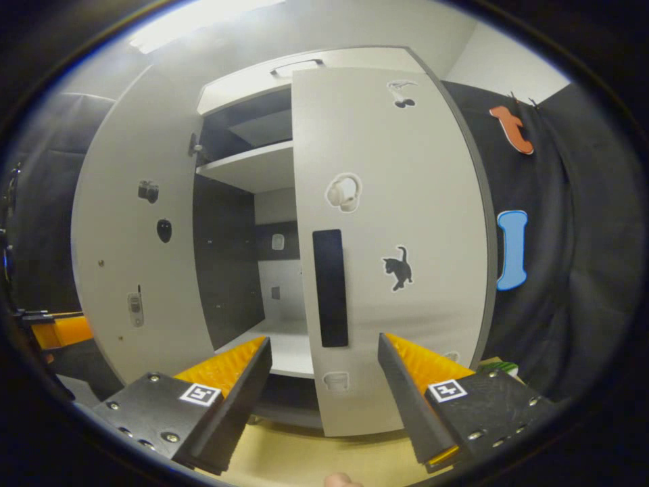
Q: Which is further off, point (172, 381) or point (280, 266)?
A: point (280, 266)
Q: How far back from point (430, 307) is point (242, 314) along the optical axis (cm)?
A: approximately 30.7 cm
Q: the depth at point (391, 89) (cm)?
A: approximately 26.6 cm
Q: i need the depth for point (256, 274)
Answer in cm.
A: approximately 65.4 cm
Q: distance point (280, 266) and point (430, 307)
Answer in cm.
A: approximately 49.0 cm
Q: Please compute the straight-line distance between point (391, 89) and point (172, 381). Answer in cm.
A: approximately 46.5 cm
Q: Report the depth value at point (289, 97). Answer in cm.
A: approximately 37.8 cm
